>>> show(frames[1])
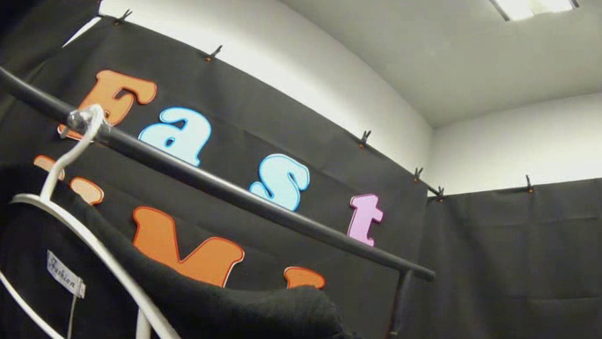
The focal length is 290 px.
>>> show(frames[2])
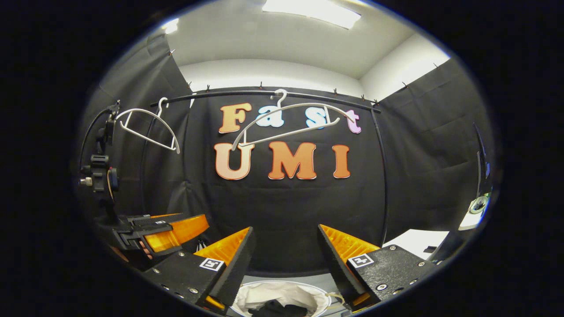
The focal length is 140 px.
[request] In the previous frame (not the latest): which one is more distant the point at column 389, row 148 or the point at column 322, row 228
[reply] point at column 389, row 148
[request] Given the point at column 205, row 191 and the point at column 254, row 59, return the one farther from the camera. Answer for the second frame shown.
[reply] point at column 254, row 59
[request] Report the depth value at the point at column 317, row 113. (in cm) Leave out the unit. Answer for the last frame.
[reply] 132
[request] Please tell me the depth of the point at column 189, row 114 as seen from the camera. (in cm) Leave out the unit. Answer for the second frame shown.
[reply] 103
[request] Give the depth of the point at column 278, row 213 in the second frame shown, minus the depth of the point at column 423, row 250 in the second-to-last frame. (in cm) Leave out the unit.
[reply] -31
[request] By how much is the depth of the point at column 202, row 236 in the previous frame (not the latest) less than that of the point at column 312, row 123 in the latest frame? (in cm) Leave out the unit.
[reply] 37
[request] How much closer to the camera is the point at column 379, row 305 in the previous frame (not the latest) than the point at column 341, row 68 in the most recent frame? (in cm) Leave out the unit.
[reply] 94
